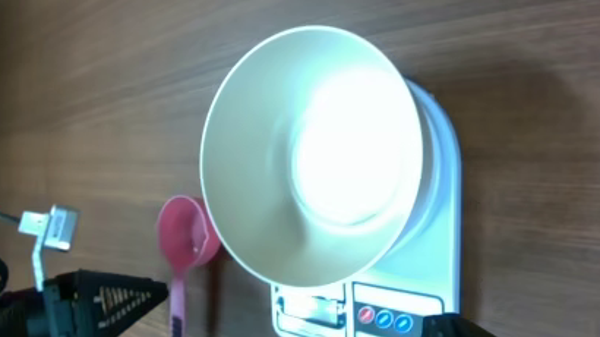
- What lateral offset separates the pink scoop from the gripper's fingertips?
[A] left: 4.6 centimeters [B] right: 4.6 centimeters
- A
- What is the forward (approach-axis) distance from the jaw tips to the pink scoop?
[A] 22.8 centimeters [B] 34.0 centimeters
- B
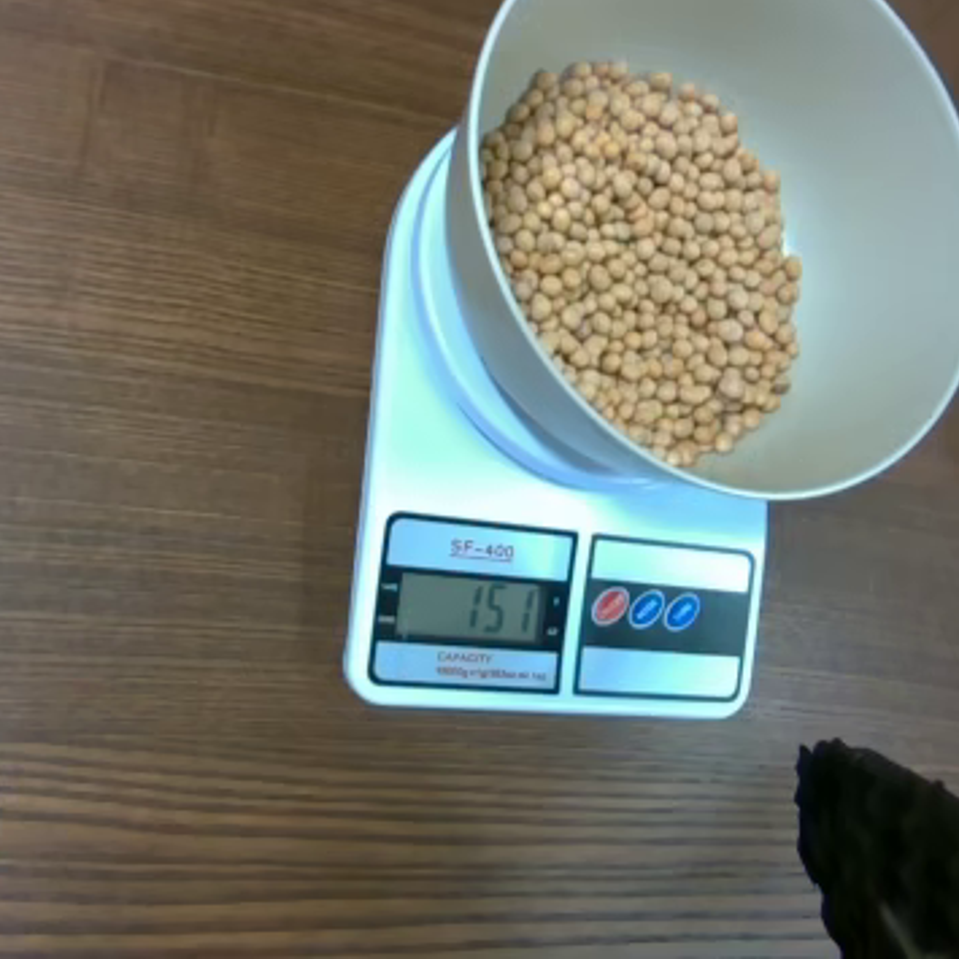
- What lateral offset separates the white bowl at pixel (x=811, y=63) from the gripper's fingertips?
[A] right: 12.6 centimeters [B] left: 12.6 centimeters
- A
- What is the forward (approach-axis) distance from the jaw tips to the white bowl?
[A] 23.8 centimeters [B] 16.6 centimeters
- A
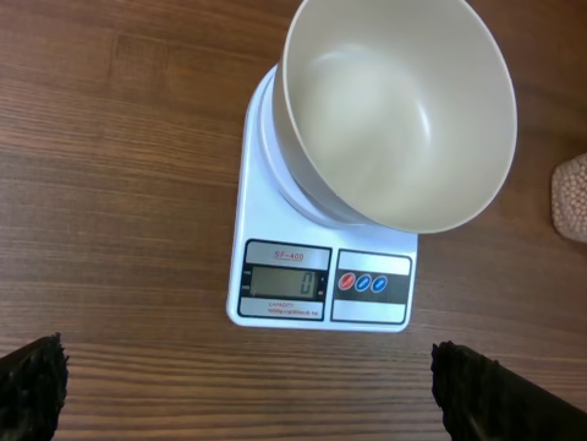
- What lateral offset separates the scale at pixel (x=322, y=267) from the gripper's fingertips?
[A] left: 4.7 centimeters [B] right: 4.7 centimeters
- B
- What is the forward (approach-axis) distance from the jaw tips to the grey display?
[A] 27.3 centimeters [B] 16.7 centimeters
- B
